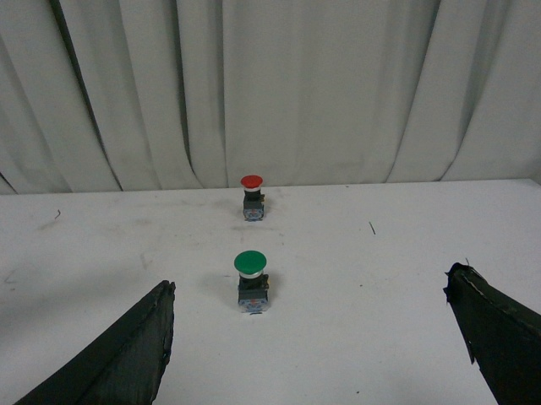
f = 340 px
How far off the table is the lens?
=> about 33.4 cm
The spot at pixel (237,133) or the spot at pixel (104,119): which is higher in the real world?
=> the spot at pixel (104,119)
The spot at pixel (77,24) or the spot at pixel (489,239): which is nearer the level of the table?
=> the spot at pixel (489,239)
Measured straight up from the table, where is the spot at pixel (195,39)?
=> about 29.1 cm
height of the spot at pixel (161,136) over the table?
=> about 12.9 cm
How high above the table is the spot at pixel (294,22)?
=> about 30.9 cm
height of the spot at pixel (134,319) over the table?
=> about 27.0 cm
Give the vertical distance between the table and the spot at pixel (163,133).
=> about 13.3 cm
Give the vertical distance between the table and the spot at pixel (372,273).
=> about 0.0 cm
